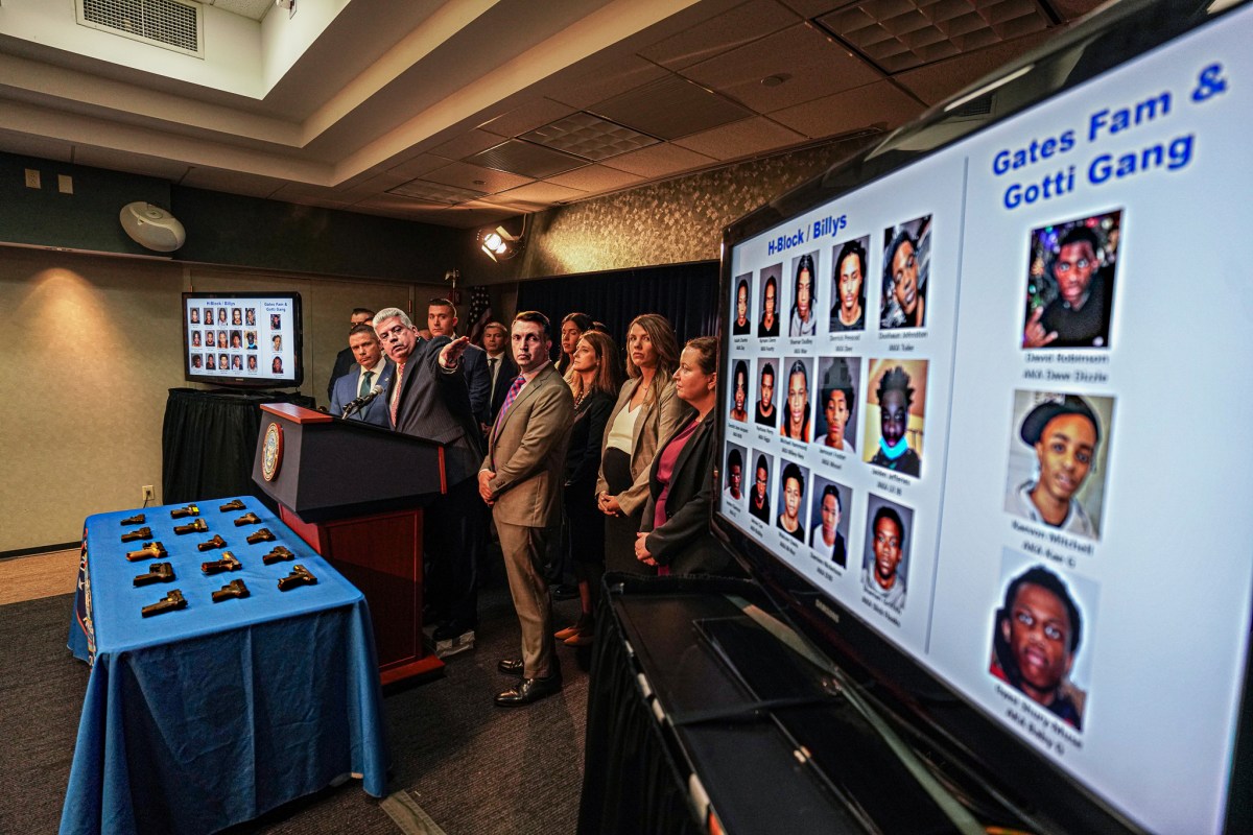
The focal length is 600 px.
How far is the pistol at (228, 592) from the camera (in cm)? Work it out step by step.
Edges: (211, 596), (249, 590)
Actual span ≈ 10.7 cm
Apparent span = √((249 - 211)² + (596 - 590)²) = 38 px
Distance = focal length × actual span / apparent span = 600 × 10.7 / 38 = 168.9 cm
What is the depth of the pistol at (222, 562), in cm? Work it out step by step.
Edges: (201, 569), (238, 560)
Actual span ≈ 12.0 cm
Apparent span = √((238 - 201)² + (569 - 560)²) = 38 px
Distance = focal length × actual span / apparent span = 600 × 12.0 / 38 = 189.5 cm
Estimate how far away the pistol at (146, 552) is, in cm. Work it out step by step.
Edges: (126, 556), (166, 550)
Actual span ≈ 13.5 cm
Apparent span = √((166 - 126)² + (556 - 550)²) = 40 px
Distance = focal length × actual span / apparent span = 600 × 13.5 / 40 = 202.5 cm
